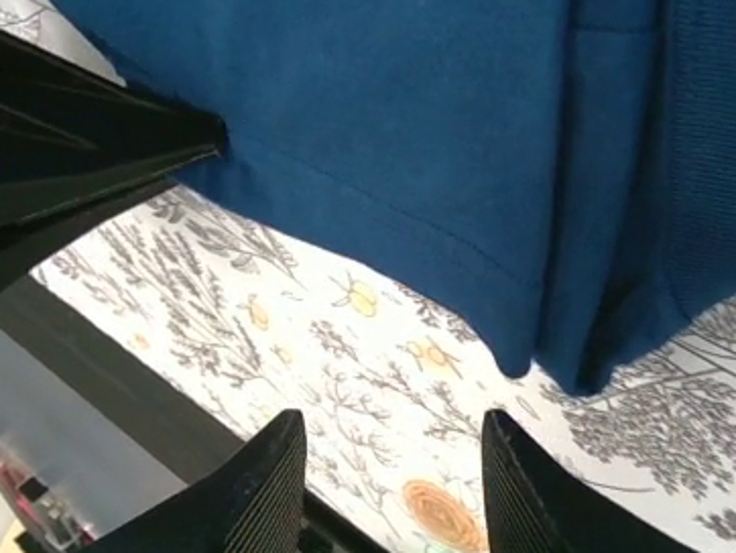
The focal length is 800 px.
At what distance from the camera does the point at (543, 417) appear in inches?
9.1 inches
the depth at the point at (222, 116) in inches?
9.6 inches
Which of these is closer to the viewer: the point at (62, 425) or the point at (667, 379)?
the point at (667, 379)
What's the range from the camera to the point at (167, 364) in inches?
16.3 inches
